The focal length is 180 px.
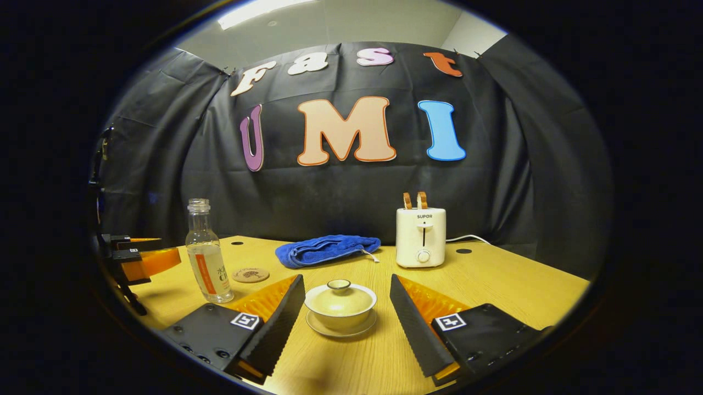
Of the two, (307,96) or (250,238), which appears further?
(250,238)

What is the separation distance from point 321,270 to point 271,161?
54.1 centimetres

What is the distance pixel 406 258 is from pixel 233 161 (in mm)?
860

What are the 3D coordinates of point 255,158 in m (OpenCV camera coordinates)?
(-0.423, -0.215, 0.675)

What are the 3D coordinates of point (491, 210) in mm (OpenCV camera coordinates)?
(574, 42, 565)

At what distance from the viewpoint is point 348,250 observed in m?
0.533

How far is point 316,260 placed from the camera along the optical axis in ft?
1.494

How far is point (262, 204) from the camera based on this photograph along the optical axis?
710 millimetres

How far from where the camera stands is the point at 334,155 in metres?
0.673

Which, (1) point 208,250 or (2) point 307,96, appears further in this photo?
(2) point 307,96

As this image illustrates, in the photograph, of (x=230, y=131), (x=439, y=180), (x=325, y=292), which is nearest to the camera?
(x=325, y=292)

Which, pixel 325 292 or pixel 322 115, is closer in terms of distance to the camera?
pixel 325 292

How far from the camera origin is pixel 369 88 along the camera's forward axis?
2.131 ft

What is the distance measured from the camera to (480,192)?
57.7cm

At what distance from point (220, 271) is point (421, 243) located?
440 millimetres

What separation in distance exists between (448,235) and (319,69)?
108.7cm

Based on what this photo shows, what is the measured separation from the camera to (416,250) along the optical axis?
422 mm

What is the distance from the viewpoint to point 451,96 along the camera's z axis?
0.602 m

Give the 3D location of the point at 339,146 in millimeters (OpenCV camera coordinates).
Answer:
(-49, -246, 663)

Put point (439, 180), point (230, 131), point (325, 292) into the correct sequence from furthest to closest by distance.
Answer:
point (230, 131), point (439, 180), point (325, 292)

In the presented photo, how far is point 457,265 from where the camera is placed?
40.6 centimetres

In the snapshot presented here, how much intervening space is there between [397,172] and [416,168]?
3.07 inches

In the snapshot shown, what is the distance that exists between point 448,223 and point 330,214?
1.581ft
